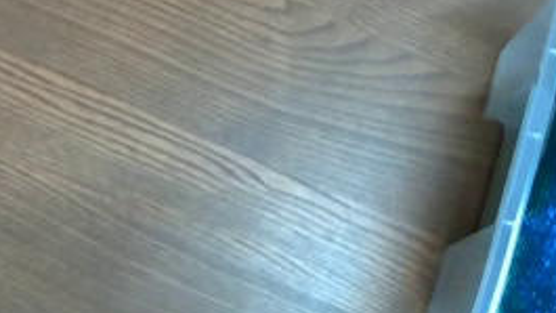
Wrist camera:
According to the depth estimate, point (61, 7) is 48.8 centimetres from the camera.
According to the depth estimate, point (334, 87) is 49.9 centimetres from the camera.
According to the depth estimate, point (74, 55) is 48.2 centimetres from the camera.
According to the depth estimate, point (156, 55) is 48.9 centimetres from the camera.
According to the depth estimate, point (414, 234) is 48.5 centimetres from the camera.
